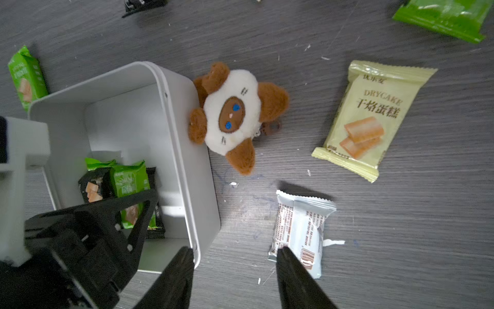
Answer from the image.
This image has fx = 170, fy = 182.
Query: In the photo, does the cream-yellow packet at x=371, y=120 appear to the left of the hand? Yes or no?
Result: no
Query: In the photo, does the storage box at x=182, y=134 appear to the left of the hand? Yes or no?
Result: yes
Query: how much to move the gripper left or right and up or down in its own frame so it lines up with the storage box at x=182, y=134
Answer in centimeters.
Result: left: 5.2, then up: 3.6
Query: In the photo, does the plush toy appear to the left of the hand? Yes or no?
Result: yes
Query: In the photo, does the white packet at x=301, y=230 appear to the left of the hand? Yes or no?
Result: no
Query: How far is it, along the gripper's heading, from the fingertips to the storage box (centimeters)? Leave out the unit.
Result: 8.0
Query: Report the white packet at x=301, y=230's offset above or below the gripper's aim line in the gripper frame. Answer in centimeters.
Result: down: 4.8
